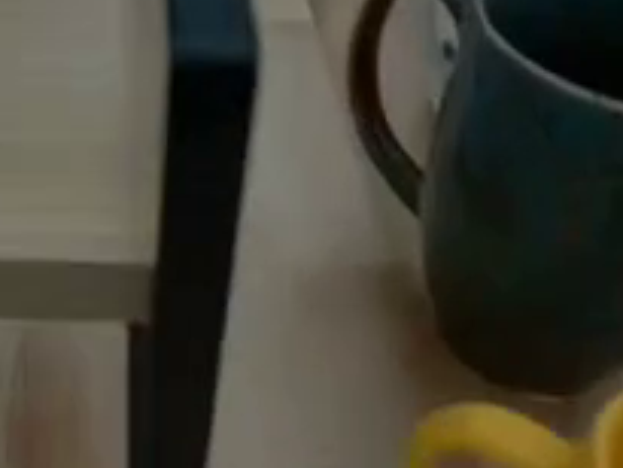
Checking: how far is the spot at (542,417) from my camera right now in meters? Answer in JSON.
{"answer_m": 0.332}
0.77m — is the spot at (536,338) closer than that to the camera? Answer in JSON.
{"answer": true}
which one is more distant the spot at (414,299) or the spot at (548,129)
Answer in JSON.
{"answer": "spot at (414,299)"}
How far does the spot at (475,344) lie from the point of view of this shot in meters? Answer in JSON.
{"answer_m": 0.332}
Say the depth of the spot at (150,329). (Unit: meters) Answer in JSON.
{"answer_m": 0.144}
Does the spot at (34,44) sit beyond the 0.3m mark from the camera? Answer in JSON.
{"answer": false}
